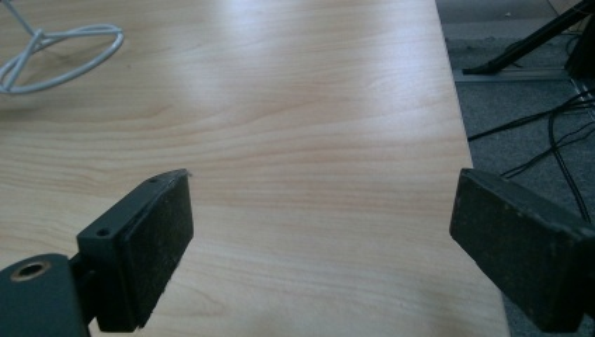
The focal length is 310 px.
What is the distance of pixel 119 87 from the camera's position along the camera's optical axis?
0.872ft

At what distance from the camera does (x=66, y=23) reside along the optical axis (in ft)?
1.393

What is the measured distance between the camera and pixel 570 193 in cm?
83.1

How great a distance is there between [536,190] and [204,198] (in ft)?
3.312

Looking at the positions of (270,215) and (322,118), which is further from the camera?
(322,118)

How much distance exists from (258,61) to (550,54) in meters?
1.428

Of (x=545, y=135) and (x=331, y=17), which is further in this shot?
(x=545, y=135)

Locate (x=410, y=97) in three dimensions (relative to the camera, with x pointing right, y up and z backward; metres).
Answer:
(0.072, 0.045, -0.190)

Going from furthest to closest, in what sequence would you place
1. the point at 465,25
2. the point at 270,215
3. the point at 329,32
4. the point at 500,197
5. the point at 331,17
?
the point at 465,25
the point at 331,17
the point at 329,32
the point at 270,215
the point at 500,197

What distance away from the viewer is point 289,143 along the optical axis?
7.15 inches

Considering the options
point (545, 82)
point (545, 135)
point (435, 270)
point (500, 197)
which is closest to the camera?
point (500, 197)

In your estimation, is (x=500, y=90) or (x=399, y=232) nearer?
(x=399, y=232)

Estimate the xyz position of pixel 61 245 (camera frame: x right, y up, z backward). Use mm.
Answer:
(-125, -40, -161)

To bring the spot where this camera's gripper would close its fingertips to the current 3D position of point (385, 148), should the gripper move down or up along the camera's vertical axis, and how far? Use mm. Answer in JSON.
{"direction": "up", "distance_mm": 20}

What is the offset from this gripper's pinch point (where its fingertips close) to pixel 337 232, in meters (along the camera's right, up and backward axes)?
(0.010, -0.021, -0.027)

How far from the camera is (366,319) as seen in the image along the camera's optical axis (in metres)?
0.114

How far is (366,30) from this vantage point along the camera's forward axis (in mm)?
257

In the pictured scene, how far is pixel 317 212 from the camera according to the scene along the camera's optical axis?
0.483 ft

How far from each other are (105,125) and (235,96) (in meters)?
0.101

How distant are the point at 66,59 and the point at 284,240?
1.130 ft

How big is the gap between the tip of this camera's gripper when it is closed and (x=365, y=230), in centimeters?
3.8

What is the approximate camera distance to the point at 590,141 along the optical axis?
925 mm

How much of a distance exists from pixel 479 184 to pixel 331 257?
0.225 ft

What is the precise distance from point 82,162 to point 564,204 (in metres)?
1.066

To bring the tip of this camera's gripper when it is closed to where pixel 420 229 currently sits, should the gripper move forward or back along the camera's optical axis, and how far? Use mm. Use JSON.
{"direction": "forward", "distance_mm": 20}

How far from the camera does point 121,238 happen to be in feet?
0.207

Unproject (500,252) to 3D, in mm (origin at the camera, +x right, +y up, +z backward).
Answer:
(52, -21, -78)
